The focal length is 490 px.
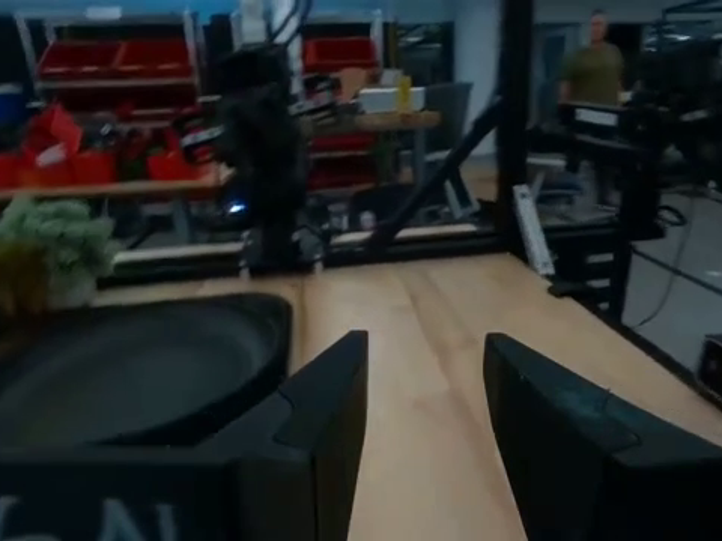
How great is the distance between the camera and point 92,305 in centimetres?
63.2

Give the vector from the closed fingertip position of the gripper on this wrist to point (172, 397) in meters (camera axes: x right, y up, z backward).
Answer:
(-0.182, -0.091, -0.326)

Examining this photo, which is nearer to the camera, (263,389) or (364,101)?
(263,389)

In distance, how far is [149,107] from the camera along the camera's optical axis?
3687 mm

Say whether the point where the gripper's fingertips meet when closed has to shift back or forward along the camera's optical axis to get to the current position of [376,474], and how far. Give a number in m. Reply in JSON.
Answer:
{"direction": "forward", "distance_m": 0.228}

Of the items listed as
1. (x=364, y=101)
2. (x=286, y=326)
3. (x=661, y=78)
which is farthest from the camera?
(x=364, y=101)

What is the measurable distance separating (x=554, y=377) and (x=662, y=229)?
0.871 metres

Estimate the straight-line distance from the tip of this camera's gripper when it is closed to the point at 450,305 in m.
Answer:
0.496

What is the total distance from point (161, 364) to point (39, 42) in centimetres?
427.5

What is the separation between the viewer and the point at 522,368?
0.083 meters

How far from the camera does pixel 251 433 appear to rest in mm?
63

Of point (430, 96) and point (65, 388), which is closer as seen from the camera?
point (65, 388)

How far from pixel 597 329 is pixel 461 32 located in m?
4.732

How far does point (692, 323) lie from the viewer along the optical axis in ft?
7.369

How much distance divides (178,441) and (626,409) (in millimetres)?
374

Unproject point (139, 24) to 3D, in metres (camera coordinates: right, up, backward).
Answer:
(-1.640, 1.822, -3.700)

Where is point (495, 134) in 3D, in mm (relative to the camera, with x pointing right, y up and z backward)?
(202, 204, -721)

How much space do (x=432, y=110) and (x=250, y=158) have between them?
6.112 ft

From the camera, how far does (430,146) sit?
2419 millimetres

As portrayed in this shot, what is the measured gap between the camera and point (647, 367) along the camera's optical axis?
43.9cm

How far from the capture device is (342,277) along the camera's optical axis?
2.310ft

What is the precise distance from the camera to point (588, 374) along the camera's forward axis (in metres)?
0.434

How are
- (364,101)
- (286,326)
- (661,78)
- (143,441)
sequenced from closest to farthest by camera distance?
1. (143,441)
2. (286,326)
3. (661,78)
4. (364,101)

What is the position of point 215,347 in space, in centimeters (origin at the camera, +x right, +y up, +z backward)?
(-14.9, -8.0, -51.2)

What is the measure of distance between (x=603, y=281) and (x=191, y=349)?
25.70 inches

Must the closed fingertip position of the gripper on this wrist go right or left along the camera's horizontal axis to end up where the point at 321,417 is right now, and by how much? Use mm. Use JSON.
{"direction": "left", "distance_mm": 22}

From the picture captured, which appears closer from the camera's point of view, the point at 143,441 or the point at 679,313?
the point at 143,441
